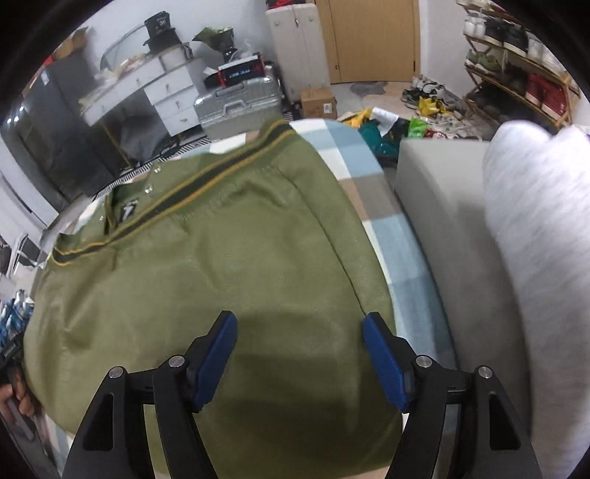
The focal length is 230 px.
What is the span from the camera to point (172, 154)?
128.6 cm

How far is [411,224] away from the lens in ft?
0.612

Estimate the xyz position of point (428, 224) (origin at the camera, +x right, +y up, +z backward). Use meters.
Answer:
(0.101, 0.024, -0.160)

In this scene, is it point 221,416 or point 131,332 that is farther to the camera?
point 131,332

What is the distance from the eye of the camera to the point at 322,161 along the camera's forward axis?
20.0 centimetres

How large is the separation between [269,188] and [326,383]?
0.538 ft

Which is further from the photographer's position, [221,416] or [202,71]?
[202,71]

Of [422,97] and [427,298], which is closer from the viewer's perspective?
[427,298]

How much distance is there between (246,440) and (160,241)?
193mm

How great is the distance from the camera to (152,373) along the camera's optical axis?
66mm

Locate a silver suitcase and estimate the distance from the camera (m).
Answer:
(236,103), 0.984 m

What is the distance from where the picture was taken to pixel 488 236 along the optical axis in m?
0.106

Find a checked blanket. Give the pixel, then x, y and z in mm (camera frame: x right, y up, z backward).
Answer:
(398,240), at (82, 12, -180)

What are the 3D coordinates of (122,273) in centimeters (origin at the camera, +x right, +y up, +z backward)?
(-19.0, -2.1, -18.8)

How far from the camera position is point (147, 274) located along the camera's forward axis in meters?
0.180

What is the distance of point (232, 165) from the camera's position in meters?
0.219

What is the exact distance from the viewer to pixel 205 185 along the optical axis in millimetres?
216

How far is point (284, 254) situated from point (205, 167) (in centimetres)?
15.6

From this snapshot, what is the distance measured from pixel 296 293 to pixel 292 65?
54.00 inches

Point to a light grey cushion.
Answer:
(535,240)
